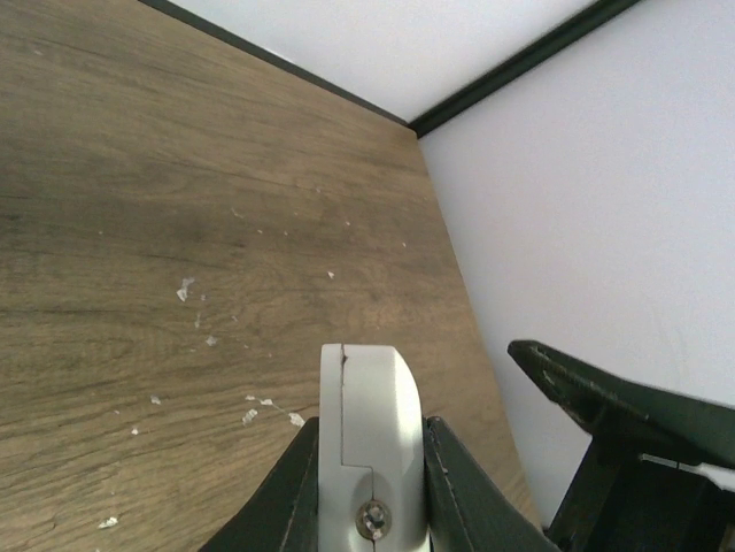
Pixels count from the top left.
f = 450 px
* **the spot at pixel (442,378) camera distance:** 596 mm
* **depth reading for the spot at pixel (564,443):** 688 mm
* **the spot at pixel (66,112) / the spot at pixel (92,41) distance:** 81 mm
* **the spot at pixel (66,112) depth value:** 329 mm
* **the spot at pixel (536,306) range from camera:** 722 mm
